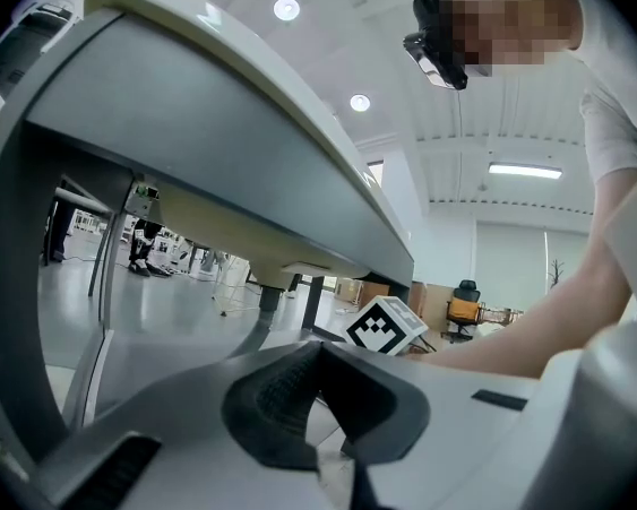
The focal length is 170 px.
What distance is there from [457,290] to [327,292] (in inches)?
124.73

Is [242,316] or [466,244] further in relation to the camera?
[466,244]

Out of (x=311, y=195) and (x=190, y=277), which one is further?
(x=190, y=277)

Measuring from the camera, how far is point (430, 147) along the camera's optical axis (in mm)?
1948

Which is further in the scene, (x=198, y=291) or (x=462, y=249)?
(x=462, y=249)

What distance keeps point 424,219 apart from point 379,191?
4213 mm

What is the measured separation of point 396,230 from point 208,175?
0.294 m

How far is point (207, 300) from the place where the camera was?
1111 millimetres

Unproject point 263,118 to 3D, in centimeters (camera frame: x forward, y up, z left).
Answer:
(8.9, 8.7, 3.5)

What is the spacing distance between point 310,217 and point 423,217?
14.330 ft

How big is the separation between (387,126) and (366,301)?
202.31 inches

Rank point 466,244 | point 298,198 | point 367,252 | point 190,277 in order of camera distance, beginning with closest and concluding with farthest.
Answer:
1. point 298,198
2. point 367,252
3. point 190,277
4. point 466,244

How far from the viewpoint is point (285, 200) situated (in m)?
0.114

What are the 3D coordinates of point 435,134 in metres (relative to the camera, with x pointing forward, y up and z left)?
(1.839, 1.712, -1.618)

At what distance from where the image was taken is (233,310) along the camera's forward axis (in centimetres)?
106.0

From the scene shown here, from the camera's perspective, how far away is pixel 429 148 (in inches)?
77.07

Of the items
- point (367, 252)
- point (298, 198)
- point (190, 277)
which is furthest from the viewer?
point (190, 277)

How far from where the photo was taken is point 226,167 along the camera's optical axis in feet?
0.266

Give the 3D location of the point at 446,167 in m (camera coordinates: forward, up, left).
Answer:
(2.383, 1.531, -2.201)

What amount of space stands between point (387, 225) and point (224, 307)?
1.181 metres

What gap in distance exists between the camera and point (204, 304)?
0.991 m

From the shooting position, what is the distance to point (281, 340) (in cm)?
48.3

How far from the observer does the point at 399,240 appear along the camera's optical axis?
324mm
